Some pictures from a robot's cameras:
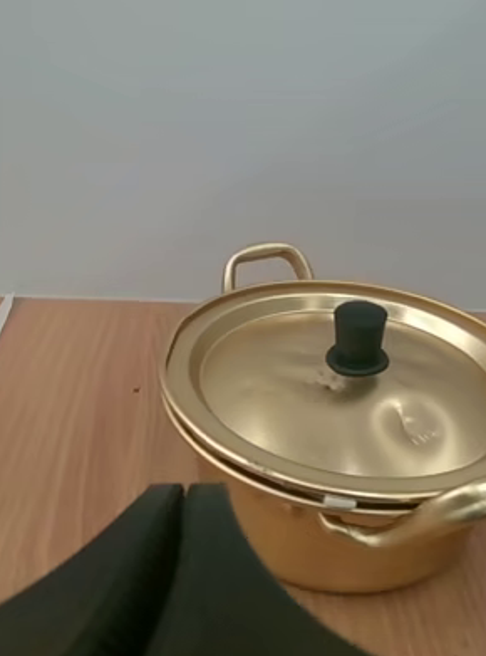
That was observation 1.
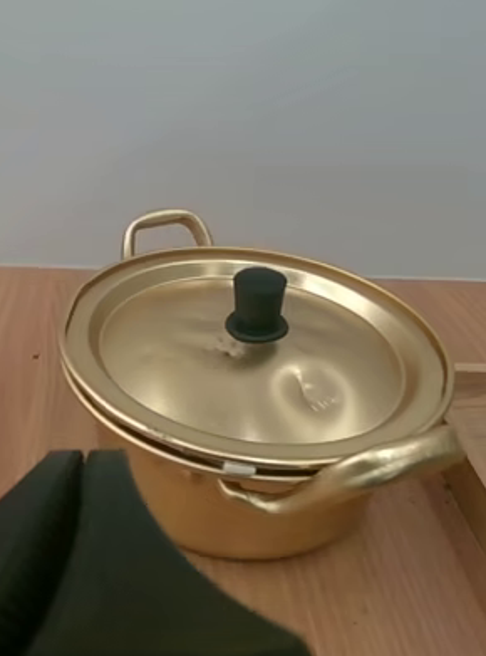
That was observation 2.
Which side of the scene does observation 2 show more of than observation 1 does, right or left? Right.
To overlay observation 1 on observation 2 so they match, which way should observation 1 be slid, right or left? Left.
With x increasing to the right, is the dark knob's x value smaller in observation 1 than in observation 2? No.
